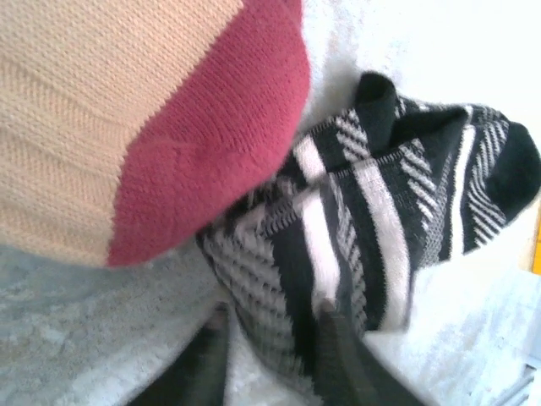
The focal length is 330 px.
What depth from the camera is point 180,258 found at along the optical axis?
3.93 inches

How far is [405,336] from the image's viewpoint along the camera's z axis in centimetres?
20.3

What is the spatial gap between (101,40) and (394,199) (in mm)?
100

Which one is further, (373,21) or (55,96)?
(373,21)

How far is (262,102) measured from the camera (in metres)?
0.074

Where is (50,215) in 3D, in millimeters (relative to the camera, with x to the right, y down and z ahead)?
(-41, 2, 62)

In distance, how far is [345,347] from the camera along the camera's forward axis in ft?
0.216

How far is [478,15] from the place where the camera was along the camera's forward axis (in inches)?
7.07

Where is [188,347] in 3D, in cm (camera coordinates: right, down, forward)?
(-1.6, 2.9, 6.7)

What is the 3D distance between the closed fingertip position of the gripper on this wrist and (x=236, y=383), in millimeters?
47

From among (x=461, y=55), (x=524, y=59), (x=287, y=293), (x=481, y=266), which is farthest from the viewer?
(x=481, y=266)

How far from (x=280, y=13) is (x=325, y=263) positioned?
0.205ft

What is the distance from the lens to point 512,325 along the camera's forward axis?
0.366 meters

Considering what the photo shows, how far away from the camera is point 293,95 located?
0.079 meters

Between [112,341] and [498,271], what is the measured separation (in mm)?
321

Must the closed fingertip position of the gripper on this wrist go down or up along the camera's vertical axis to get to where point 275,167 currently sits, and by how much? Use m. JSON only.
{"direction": "up", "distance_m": 0.042}

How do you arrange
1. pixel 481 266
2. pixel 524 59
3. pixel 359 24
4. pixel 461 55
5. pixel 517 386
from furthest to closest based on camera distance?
pixel 517 386 → pixel 481 266 → pixel 524 59 → pixel 461 55 → pixel 359 24

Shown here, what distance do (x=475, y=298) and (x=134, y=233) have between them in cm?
29.1

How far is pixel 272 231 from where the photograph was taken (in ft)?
0.268

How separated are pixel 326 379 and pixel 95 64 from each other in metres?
0.084

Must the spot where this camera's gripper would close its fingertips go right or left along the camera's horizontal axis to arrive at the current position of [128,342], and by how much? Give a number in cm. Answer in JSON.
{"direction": "left", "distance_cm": 4.2}

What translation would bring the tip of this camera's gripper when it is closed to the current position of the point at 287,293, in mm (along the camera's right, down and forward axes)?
(3, -10, -11)

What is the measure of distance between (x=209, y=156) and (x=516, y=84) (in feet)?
0.845

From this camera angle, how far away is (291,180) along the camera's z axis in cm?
10.1

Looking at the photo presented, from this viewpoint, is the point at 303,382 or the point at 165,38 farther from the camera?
the point at 303,382

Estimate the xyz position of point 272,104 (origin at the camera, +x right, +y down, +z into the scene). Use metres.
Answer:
(0.001, -0.023, 0.075)
